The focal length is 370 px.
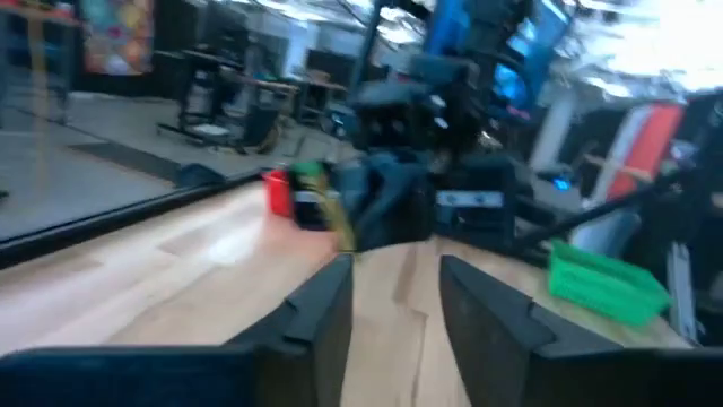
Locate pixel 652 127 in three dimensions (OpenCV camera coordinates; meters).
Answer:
(2.503, -0.692, 3.148)

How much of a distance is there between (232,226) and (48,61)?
427.9 centimetres

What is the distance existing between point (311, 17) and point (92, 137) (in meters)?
3.05

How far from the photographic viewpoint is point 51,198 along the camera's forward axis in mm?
2061

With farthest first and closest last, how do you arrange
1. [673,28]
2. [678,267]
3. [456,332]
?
[673,28] → [678,267] → [456,332]

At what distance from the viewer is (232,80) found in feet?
13.23

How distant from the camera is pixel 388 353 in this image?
0.33 metres

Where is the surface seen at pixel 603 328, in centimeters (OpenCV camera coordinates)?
(31.7, 16.1, 48.0)

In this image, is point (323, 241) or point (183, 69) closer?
point (323, 241)

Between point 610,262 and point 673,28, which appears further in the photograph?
point 673,28

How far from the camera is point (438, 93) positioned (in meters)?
0.32

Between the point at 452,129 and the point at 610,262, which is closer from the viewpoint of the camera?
the point at 452,129

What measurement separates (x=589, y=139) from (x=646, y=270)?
3871mm

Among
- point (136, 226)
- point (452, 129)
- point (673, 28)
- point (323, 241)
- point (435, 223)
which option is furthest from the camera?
point (673, 28)

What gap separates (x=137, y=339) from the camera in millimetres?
271

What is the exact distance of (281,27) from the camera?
485.0 centimetres

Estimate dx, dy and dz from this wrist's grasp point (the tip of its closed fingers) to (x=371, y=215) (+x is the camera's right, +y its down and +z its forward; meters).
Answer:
(-0.006, -0.014, 0.127)

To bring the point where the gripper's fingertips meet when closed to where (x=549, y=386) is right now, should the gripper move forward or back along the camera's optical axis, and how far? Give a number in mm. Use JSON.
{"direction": "back", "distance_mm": 55}

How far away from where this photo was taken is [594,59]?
3.97 meters

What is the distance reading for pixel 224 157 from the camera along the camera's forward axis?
3637mm

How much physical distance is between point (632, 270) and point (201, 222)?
2.133 feet

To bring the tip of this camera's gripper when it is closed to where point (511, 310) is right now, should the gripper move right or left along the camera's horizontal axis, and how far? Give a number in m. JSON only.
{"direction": "right", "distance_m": 0.018}

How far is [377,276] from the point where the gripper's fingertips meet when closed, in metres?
0.36

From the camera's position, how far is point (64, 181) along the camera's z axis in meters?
2.31

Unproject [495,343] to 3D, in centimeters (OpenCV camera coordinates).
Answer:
(2.5, 2.6, 7.1)

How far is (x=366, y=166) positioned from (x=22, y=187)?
2.71 metres

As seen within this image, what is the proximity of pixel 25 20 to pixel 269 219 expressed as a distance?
4239 millimetres
